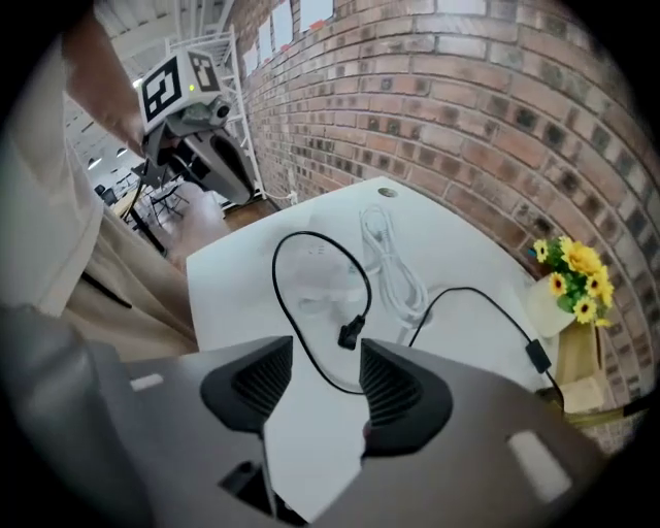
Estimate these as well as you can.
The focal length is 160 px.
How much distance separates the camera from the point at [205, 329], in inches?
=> 6.9 inches
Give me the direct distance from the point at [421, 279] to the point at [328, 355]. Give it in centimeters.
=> 17.2 centimeters
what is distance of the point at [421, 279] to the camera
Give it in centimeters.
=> 21.7 centimeters
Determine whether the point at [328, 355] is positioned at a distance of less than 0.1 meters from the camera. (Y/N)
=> N
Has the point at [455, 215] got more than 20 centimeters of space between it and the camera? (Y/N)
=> Y
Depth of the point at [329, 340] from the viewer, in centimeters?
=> 17.3 centimeters
